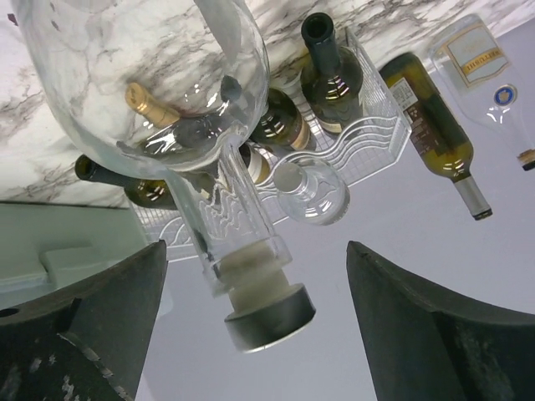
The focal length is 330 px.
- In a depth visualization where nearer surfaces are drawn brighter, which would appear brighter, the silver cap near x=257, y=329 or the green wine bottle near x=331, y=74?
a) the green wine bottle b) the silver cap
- b
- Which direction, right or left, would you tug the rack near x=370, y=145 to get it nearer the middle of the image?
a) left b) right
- a
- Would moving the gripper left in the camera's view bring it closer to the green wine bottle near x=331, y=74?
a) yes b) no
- b
